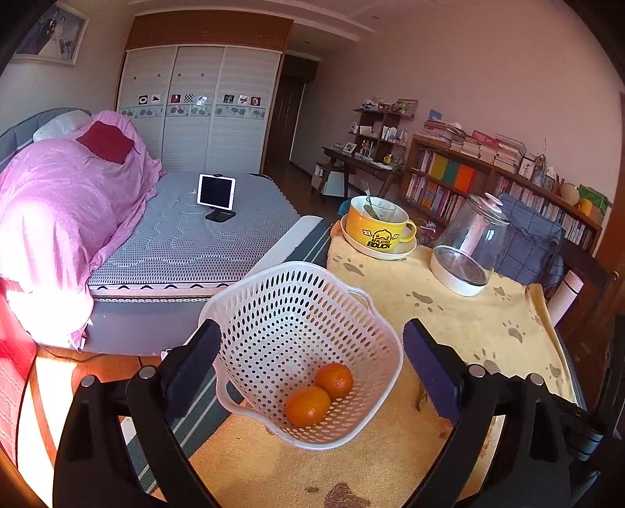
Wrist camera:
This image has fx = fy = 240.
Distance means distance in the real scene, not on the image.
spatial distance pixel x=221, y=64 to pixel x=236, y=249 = 3068 millimetres
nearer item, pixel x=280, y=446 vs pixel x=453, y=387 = pixel x=453, y=387
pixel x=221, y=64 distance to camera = 2367 millimetres
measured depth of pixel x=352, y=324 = 259 millimetres
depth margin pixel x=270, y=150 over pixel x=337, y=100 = 1509 millimetres
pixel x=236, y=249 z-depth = 1026 millimetres
